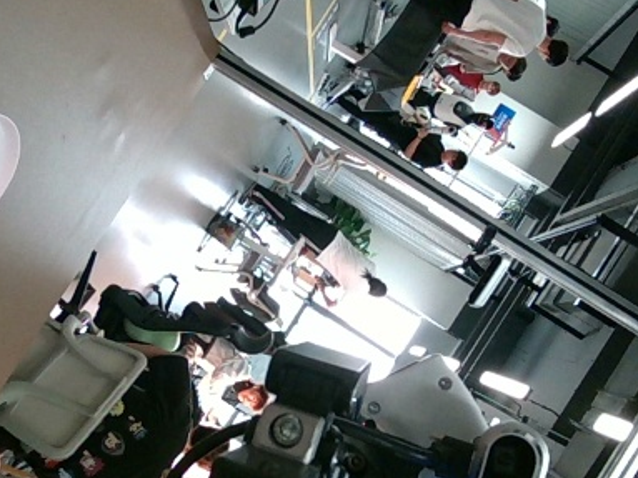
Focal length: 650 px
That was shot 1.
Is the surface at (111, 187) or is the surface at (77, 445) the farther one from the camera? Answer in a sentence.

The surface at (77, 445) is more distant.

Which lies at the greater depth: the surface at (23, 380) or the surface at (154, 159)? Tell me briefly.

Looks like the surface at (23, 380).

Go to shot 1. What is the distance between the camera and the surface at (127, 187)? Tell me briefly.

137 cm.

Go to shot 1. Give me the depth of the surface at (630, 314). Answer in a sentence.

The depth is 128 cm.

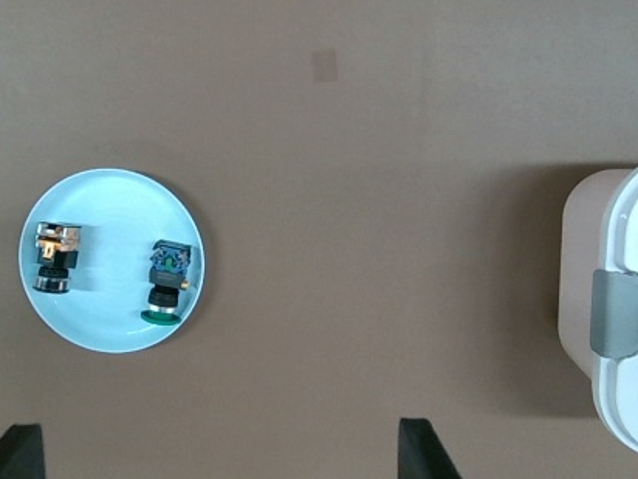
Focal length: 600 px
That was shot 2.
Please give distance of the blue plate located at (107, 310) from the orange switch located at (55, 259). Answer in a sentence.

I'd say 8 cm.

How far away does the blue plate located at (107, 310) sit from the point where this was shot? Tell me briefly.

59 cm or so.

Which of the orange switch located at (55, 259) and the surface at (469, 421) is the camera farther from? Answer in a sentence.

The surface at (469, 421) is farther.

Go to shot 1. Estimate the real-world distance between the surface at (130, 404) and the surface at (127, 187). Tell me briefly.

About 87 cm, straight-line.

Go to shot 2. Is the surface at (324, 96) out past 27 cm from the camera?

yes

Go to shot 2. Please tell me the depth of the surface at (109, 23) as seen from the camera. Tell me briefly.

About 54 cm from the camera.

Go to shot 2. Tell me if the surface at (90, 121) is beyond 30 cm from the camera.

yes

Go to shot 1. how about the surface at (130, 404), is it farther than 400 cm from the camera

no

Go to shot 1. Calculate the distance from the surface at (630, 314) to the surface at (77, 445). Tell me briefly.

Around 147 cm, point to point.

